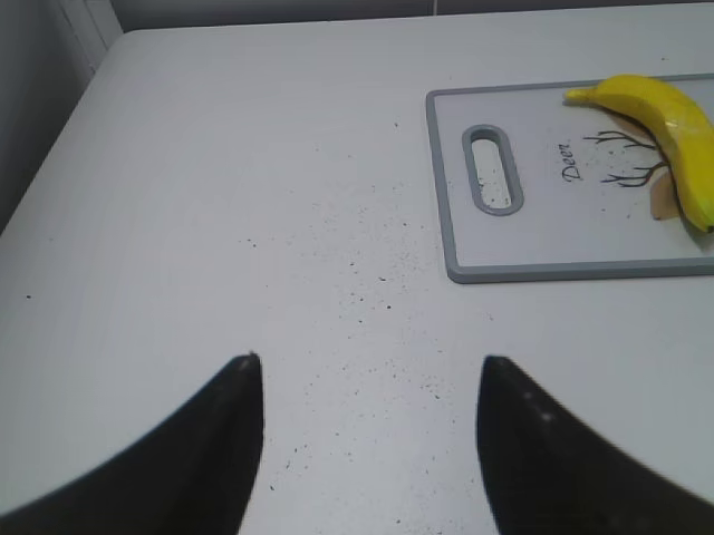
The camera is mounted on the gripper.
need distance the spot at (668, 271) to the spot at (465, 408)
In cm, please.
Roughly 18.2 cm.
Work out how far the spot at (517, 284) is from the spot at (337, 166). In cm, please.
Roughly 19.0 cm.
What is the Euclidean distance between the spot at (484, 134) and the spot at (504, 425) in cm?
Roughly 42.7 cm.
